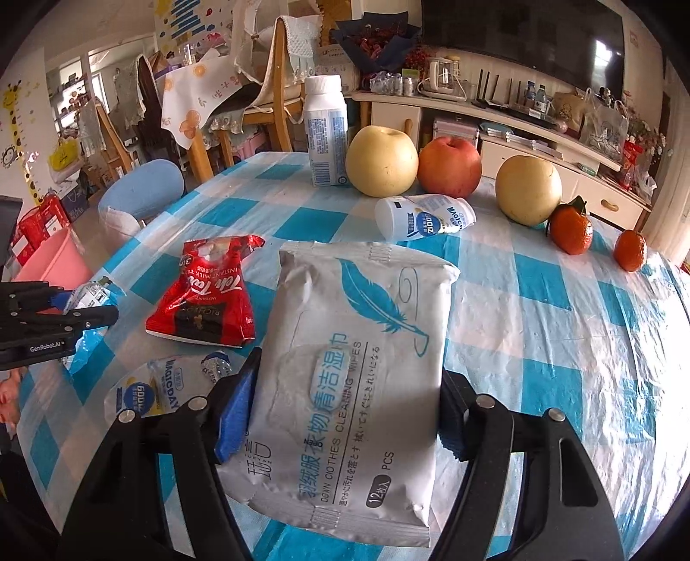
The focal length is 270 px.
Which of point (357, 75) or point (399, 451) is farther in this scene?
point (357, 75)

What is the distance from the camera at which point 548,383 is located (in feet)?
0.395

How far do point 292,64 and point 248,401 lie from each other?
1318 millimetres

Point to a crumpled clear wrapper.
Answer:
(151,389)

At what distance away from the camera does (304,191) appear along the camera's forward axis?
0.297 metres

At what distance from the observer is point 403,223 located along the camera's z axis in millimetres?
198

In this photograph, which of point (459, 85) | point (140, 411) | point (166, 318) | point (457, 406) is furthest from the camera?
point (459, 85)

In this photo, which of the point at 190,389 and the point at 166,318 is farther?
the point at 166,318

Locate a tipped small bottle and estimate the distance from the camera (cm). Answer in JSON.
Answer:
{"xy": [422, 218], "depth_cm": 19.9}

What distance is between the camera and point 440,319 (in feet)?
0.333

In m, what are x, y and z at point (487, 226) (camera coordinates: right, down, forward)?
(0.148, -0.055, 0.235)

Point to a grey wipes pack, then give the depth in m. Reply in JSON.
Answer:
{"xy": [357, 371], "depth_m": 0.094}

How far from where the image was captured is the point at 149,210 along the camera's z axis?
0.523 m

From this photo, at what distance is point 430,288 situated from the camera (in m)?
0.106

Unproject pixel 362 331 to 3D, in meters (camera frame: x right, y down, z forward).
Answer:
(0.009, 0.020, 0.102)

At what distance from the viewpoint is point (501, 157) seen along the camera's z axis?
3.177 feet

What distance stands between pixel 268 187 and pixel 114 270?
21.9cm

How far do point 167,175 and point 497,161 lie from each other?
4.276 ft

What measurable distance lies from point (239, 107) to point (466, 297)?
1.432 metres

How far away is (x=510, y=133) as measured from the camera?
91.3 cm

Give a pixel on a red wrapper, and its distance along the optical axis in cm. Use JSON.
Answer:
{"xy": [207, 294], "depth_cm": 16.7}
